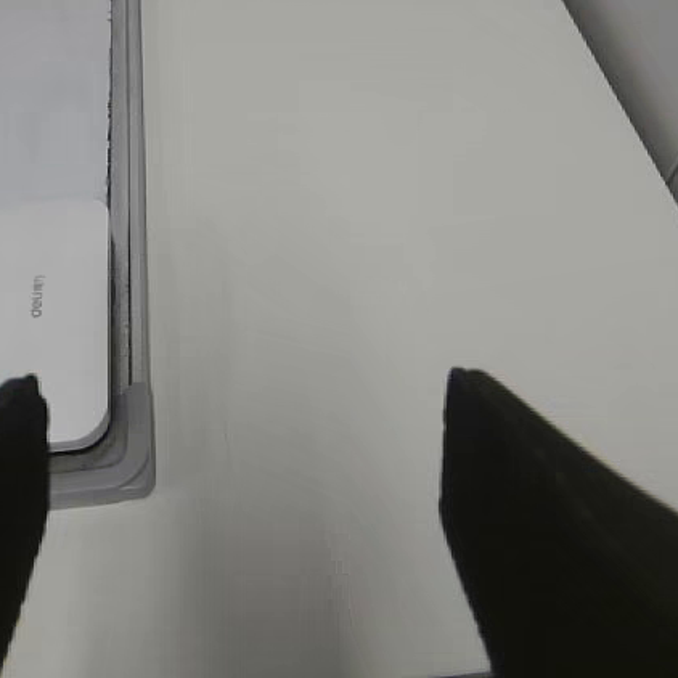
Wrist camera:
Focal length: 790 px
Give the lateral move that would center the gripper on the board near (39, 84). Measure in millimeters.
Left: 116 mm.
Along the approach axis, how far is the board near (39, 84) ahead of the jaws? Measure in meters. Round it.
0.38 m.
